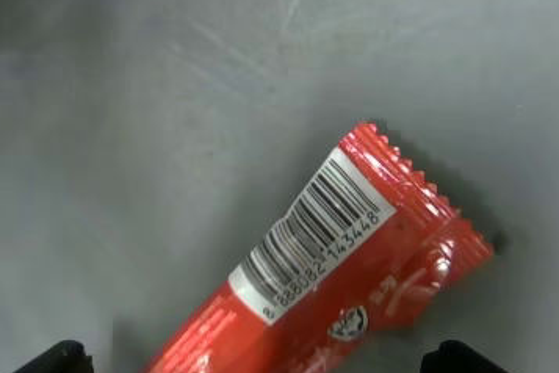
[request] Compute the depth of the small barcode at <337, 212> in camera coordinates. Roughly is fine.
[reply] About 9 centimeters.
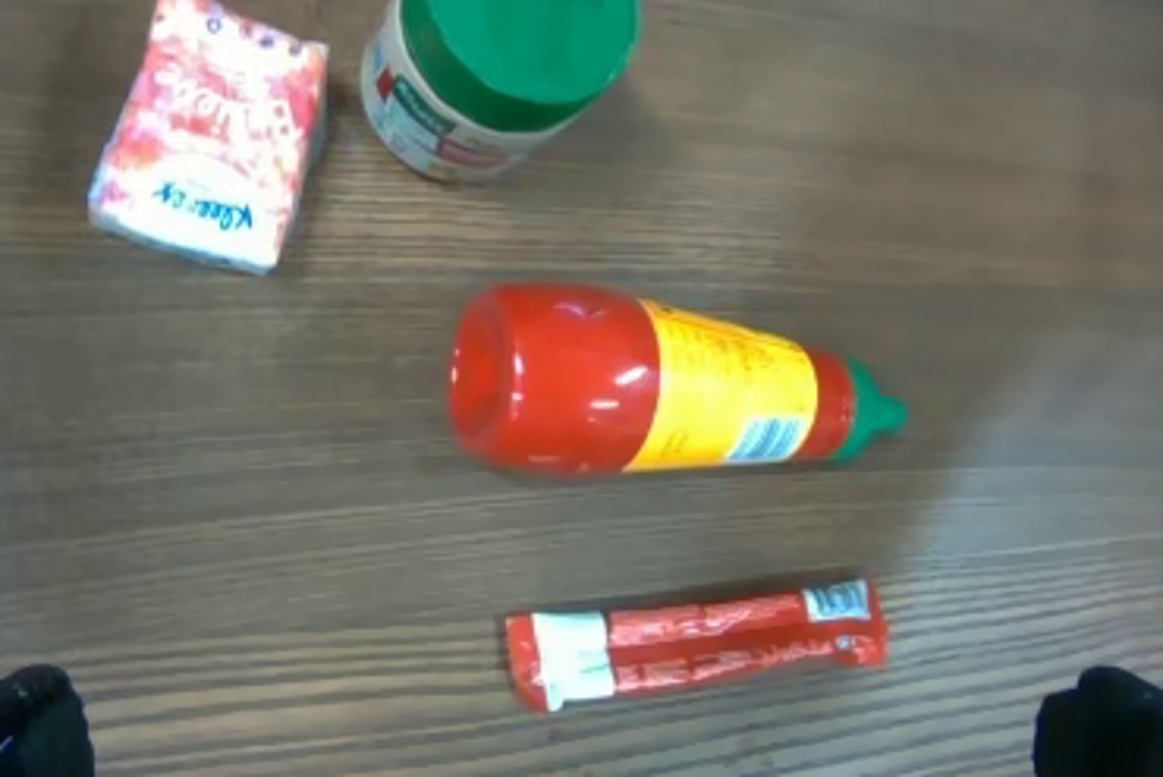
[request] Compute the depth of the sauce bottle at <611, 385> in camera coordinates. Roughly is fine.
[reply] About 31 centimeters.
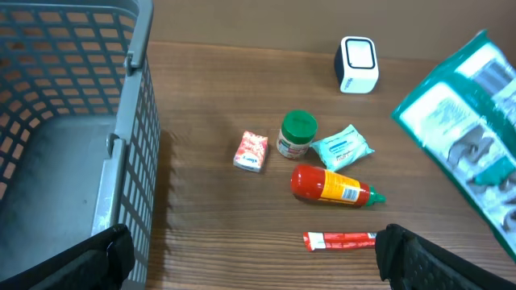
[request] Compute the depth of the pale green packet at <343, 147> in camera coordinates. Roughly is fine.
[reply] About 54 centimeters.
